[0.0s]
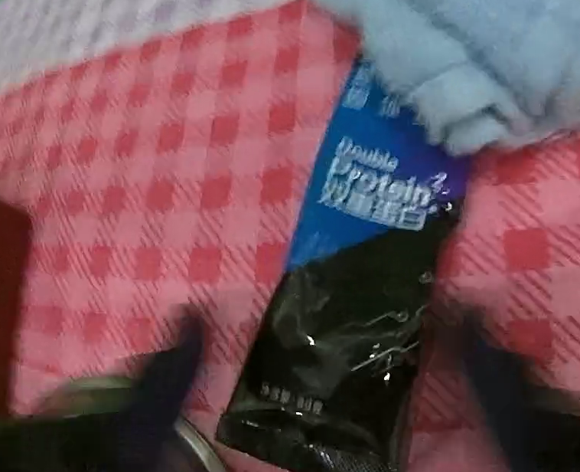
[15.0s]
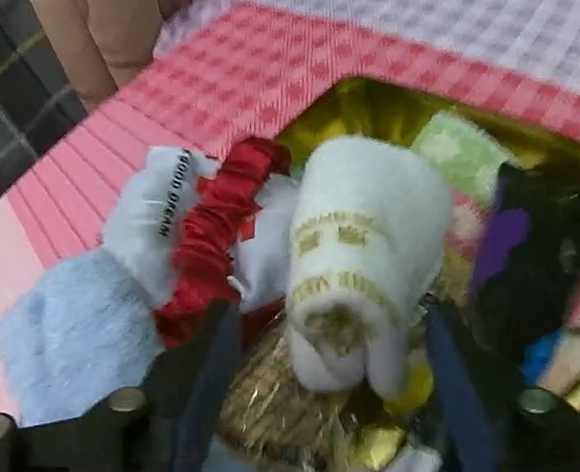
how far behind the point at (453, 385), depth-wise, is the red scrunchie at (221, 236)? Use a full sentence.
Compared with the point at (453, 385), the red scrunchie at (221, 236) is farther from the lens by 79 mm.
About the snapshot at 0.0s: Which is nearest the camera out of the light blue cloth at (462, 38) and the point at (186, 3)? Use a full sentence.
Of the light blue cloth at (462, 38) and the point at (186, 3), the shallower in depth is the light blue cloth at (462, 38).
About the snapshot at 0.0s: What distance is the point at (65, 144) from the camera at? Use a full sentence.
In camera coordinates, the point at (65, 144) has a depth of 213 mm.
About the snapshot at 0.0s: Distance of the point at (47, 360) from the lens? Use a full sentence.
Relative to the camera, the point at (47, 360) sits at a depth of 175 mm.
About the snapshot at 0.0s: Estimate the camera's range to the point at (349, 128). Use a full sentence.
Relative to the camera, the point at (349, 128) sits at a depth of 134 mm.
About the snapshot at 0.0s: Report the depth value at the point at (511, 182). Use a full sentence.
The camera sees the point at (511, 182) at a depth of 126 mm.
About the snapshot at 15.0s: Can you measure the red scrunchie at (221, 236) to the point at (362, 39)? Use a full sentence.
Measured point to point, the red scrunchie at (221, 236) and the point at (362, 39) are 231 mm apart.
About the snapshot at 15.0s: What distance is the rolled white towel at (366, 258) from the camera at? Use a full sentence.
The camera is separated from the rolled white towel at (366, 258) by 109 mm.
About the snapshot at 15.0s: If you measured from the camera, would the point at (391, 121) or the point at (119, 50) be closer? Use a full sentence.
For the point at (391, 121) versus the point at (119, 50), closer to the camera is the point at (391, 121).
